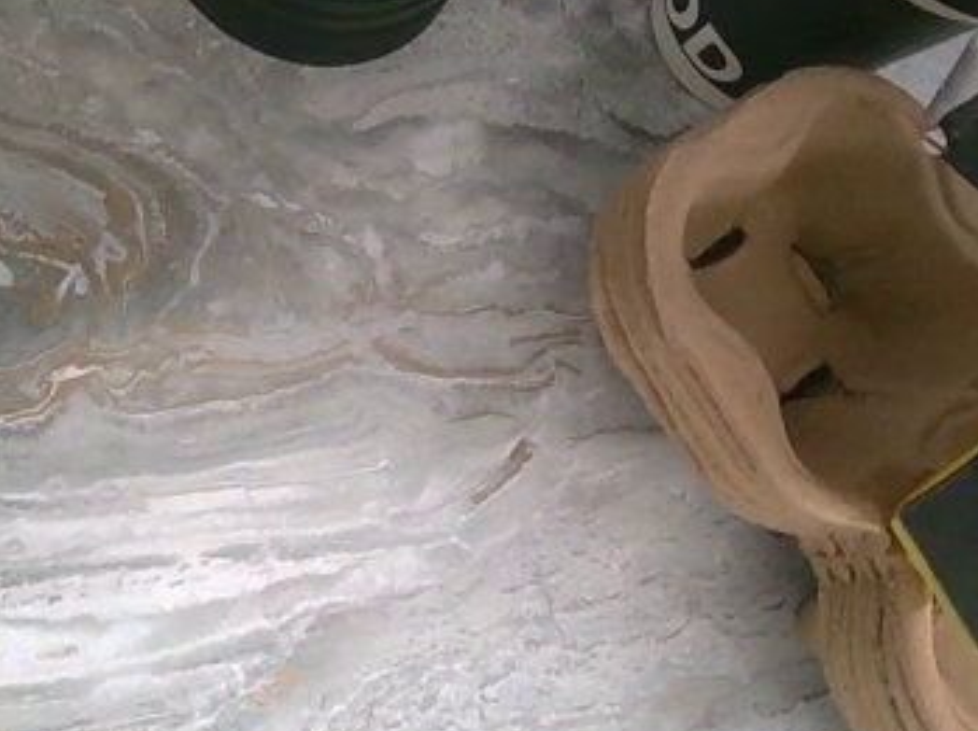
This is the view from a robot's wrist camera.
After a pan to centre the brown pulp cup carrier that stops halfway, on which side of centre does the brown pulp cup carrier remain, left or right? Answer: right
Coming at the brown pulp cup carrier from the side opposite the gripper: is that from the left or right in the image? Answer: right
